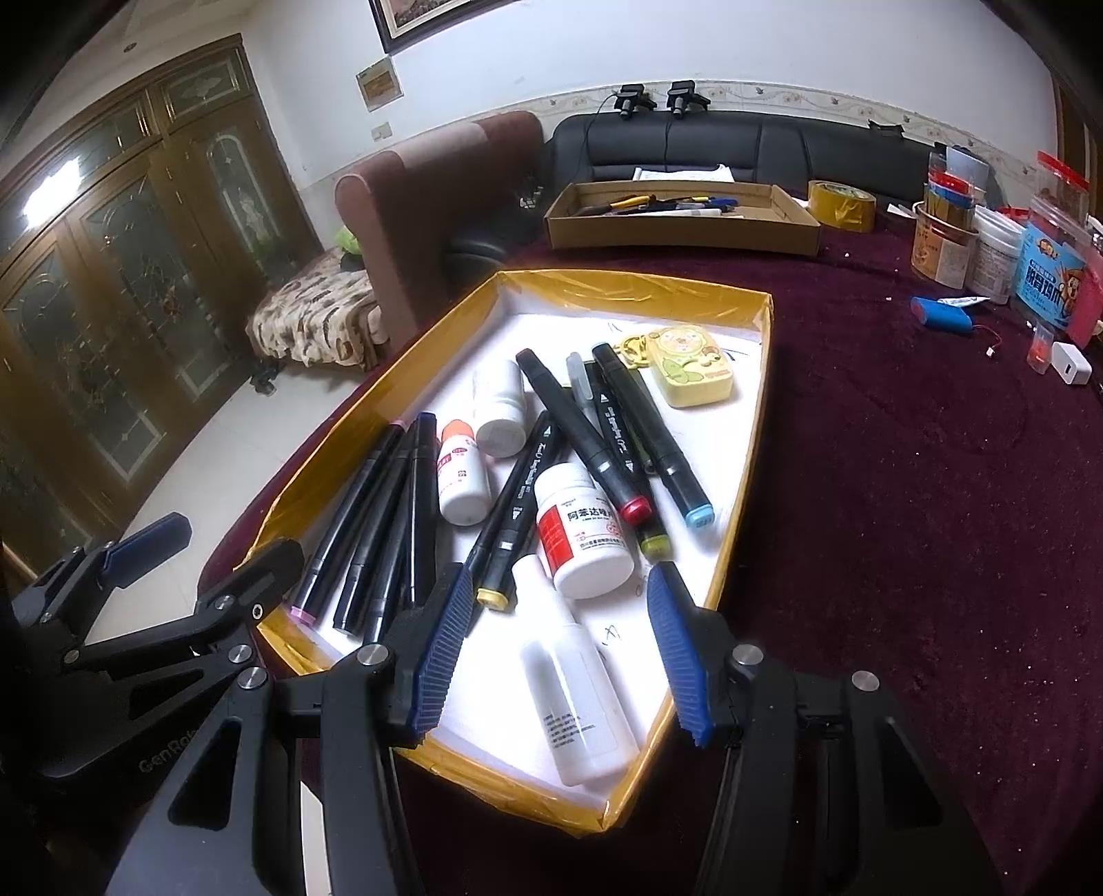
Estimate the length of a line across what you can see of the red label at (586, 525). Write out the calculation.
Actual size: about 3.3 cm
Edges: (541, 541), (615, 516)
Size in pixels = sqrt((615 - 541)^2 + (541 - 516)^2) = 78 px
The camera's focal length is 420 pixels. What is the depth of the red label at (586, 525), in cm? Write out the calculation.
Distance = focal length * actual size / size in pixels = 420 * 3.3 / 78 = 17.8 cm
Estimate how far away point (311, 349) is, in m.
1.670
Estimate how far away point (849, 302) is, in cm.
29.7
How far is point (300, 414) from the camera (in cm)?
179.1
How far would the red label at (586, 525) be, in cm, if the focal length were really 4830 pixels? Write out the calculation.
Distance = focal length * actual size / size in pixels = 4830 * 3.3 / 78 = 204.3 cm
